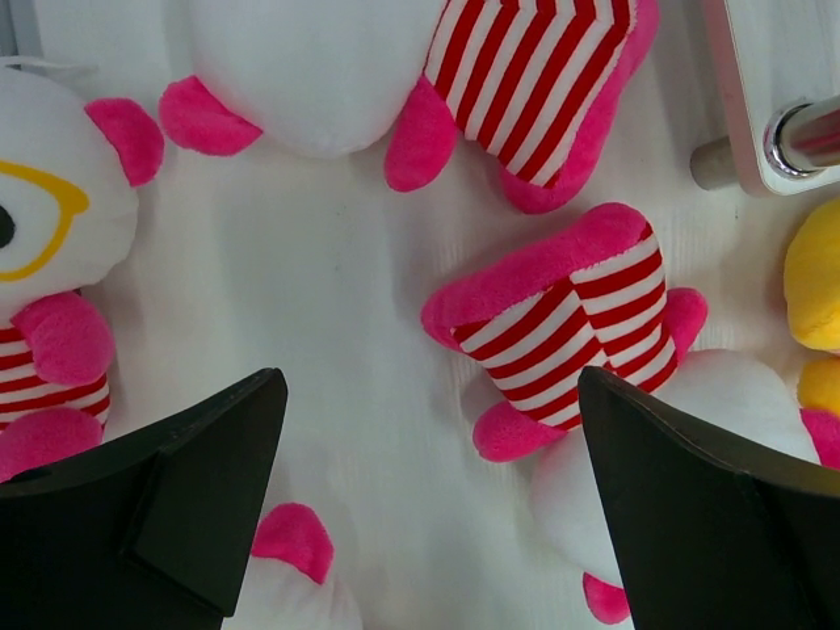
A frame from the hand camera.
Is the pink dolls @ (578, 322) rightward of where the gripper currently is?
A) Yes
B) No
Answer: A
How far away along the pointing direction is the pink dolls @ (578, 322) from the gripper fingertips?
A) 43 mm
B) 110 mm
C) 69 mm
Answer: A
